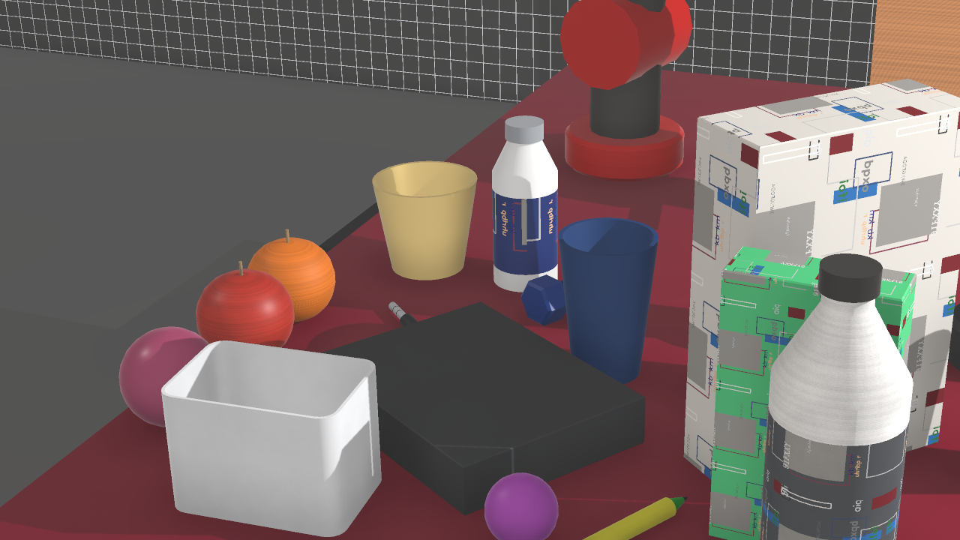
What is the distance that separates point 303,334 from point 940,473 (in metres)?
0.469

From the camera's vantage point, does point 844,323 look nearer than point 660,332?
Yes

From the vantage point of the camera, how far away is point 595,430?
36.99 inches

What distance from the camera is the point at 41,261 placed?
11.340 feet

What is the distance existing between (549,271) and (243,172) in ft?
9.460

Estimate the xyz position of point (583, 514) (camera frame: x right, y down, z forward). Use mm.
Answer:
(62, 146, 897)

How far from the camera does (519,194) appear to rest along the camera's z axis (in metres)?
1.154

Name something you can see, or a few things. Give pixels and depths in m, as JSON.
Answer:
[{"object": "bolt", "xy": [544, 300], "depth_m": 1.119}]

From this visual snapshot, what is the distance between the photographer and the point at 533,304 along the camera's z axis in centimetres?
113.1

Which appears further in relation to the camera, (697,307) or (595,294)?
(595,294)

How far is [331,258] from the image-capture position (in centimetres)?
125.7

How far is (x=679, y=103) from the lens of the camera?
1623 mm

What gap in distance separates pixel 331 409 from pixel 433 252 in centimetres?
28.8

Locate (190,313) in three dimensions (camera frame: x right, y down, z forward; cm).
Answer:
(-61.4, 9.3, 318.2)

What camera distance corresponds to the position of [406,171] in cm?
124.2

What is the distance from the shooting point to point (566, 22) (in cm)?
138.5

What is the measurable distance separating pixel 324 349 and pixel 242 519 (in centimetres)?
22.9

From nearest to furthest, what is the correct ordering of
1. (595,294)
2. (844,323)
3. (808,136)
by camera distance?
1. (844,323)
2. (808,136)
3. (595,294)
